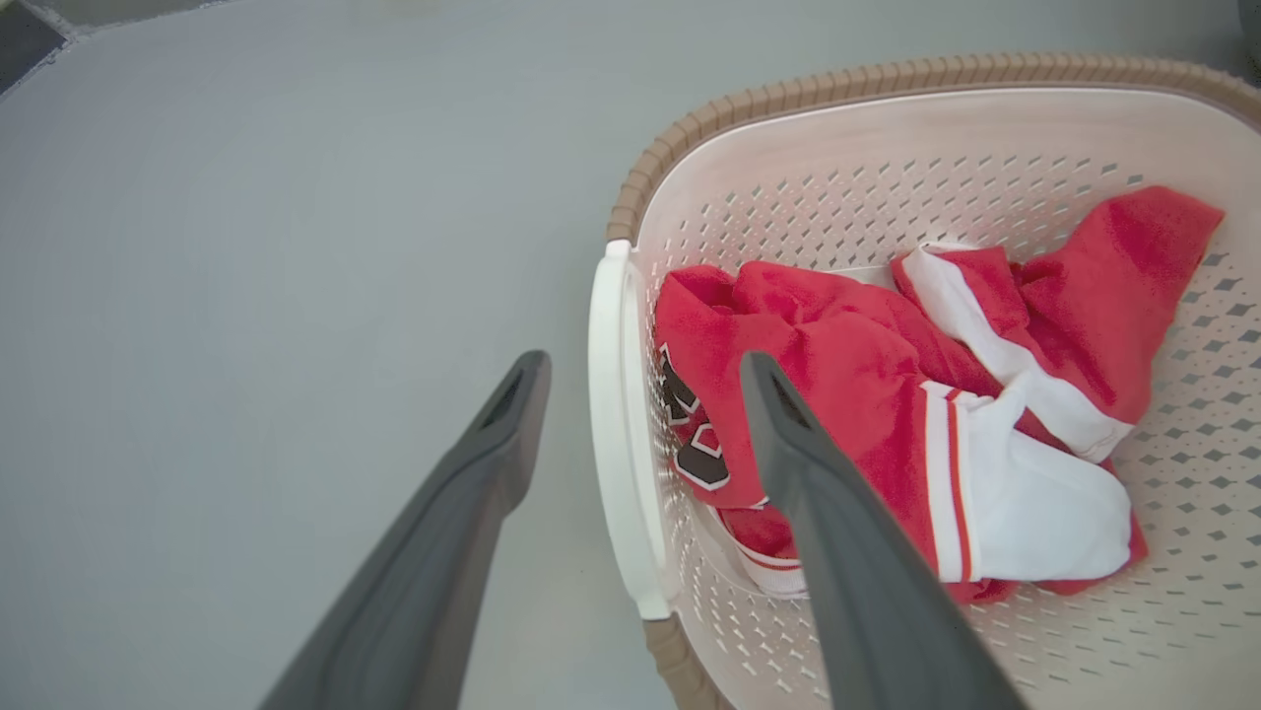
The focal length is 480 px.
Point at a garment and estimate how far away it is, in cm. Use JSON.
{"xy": [917, 395], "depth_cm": 20.6}
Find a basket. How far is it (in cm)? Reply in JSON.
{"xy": [842, 166], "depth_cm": 20.4}
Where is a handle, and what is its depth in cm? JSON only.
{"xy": [382, 657], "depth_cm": 5.2}
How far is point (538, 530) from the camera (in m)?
0.265
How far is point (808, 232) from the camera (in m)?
0.236
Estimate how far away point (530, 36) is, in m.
0.356
